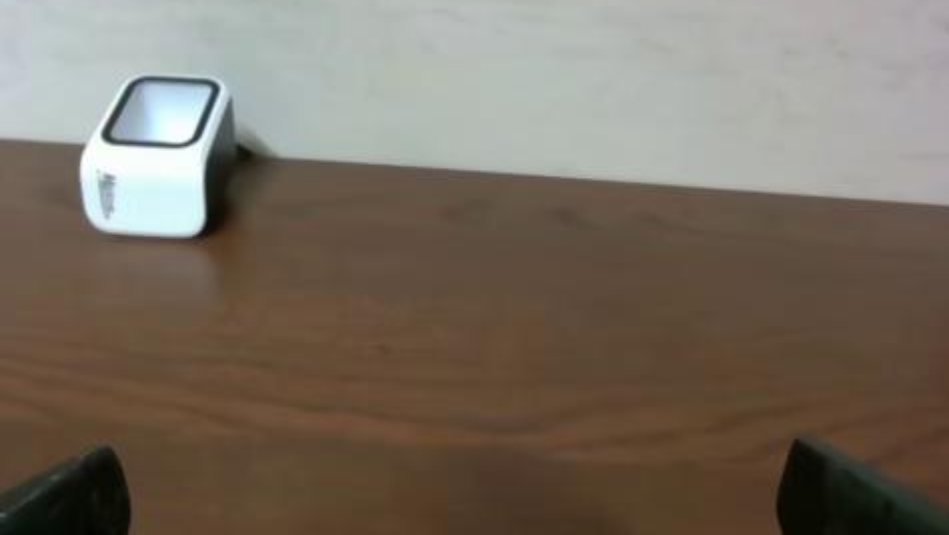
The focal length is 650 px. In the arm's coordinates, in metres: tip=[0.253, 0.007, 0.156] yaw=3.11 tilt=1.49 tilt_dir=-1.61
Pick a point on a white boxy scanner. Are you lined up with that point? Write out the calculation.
White boxy scanner: pixel (161, 159)
Spot straight below the gripper: below the picture
Gap right in the picture ≈ -0.192 m
Gap up in the picture ≈ 0.357 m
Picture right, in the arm's axes = (cos(yaw), sin(yaw)) = (cos(3.11), sin(3.11)) = (-1.000, 0.032)
Picture up, in the arm's axes = (-sin(yaw), cos(yaw)) = (-0.032, -1.000)
Move = gap right * picture right + gap up * picture up = -0.192 * (-1.000, 0.032) + 0.357 * (-0.032, -1.000) = (0.181, -0.363) m
Goal = tip + move = (0.253, 0.007) + (0.181, -0.363) = (0.434, -0.356) m
Length of the move = sqrt(0.181^2 + (-0.363)^2) = 0.406 m
Lined up (within 0.02 m)? 0.406 >= 0.02, so no
